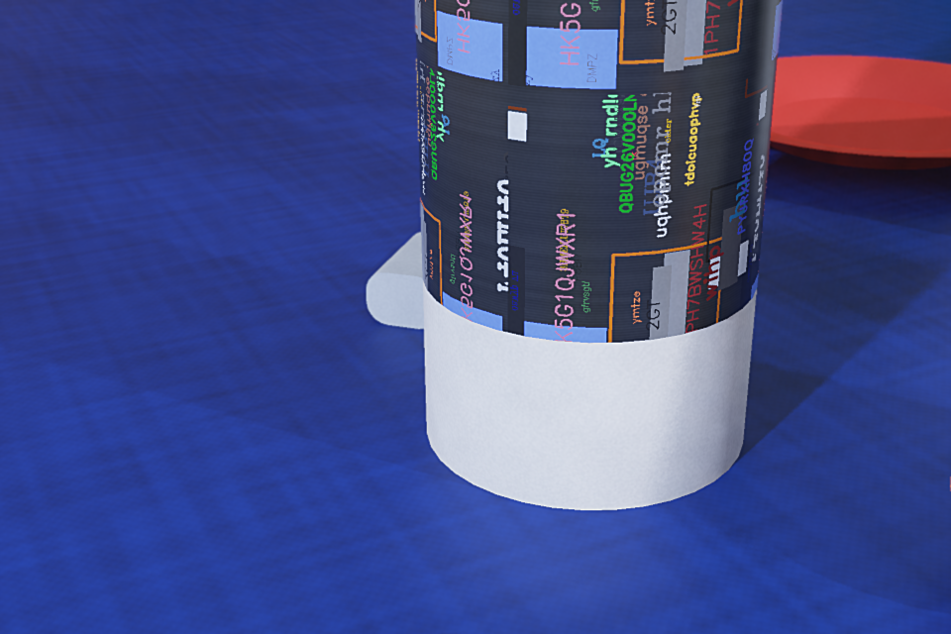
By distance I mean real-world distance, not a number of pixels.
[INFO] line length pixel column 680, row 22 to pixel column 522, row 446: 0.095 metres
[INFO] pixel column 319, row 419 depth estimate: 0.318 metres
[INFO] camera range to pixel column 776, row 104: 0.561 metres
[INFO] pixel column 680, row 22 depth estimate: 0.239 metres
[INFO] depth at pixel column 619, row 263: 0.256 metres
